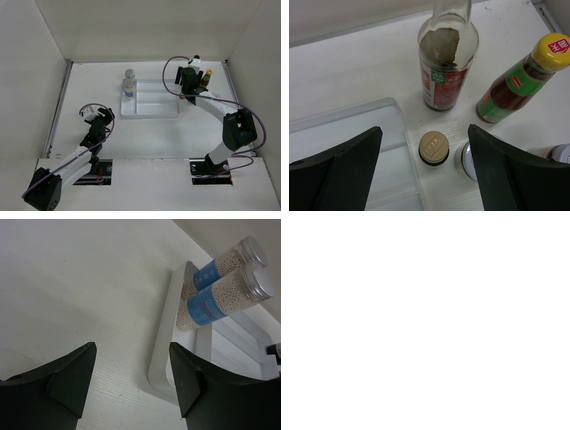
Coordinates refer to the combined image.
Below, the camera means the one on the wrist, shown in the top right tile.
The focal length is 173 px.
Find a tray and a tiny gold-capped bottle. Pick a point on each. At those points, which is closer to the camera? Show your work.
Tray: at (355, 121), depth ≈ 31.9 cm
Tiny gold-capped bottle: at (434, 148), depth ≈ 16.2 cm
Comparison: 16.2 < 31.9
Closer to the camera: tiny gold-capped bottle
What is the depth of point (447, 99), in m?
0.261
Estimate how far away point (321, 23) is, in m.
0.372
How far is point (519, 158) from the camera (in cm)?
7.4
